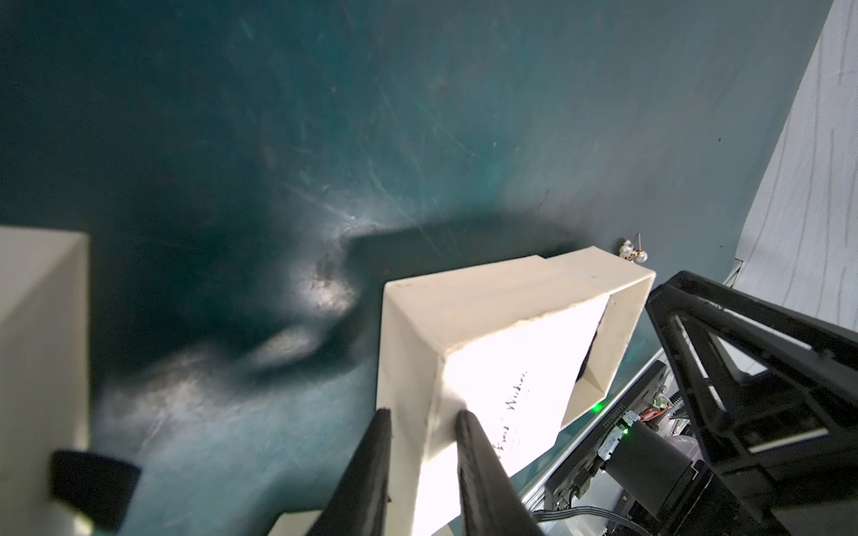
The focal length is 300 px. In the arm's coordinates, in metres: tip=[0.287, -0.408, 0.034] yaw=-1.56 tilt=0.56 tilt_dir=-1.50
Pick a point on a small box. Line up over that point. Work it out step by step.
Small box: at (489, 332)
Where the gripper would land: (427, 430)
Error right in the image ≈ 0.016 m
Error up in the image ≈ 0.033 m
Image right, in the arm's axes = (cos(yaw), sin(yaw)) = (cos(-1.56), sin(-1.56)) = (0.011, -1.000)
Image up, in the arm's axes = (-sin(yaw), cos(yaw)) = (1.000, 0.011)
Move = error right · image right + error up · image up = 0.016 · (0.011, -1.000) + 0.033 · (1.000, 0.011) = (0.033, -0.016) m
New position = tip + move = (0.287, -0.408) + (0.033, -0.016) = (0.320, -0.424) m
Length of the move = √(0.033² + (-0.016)²) = 0.037 m
Already lined up (within 0.02 m)? 0.037 ≥ 0.02, so no
